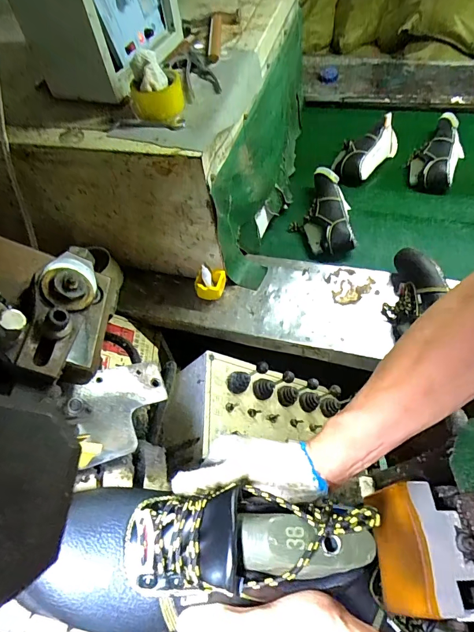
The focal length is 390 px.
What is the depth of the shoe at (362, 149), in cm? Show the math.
Edge pixels: (335, 174), (395, 133)
Real size across the view: about 22.1 cm
Apparent size = sqrt((395 - 335)^2 + (174 - 133)^2) = 73 px
Distance = focal length * real size / apparent size = 390 * 22.1 / 73 = 118.1 cm
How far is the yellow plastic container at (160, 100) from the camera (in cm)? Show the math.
Edge pixels: (130, 96), (184, 96)
Real size across the view: about 10.4 cm
Apparent size = 184 - 130 = 54 px
Distance = focal length * real size / apparent size = 390 * 10.4 / 54 = 75.1 cm
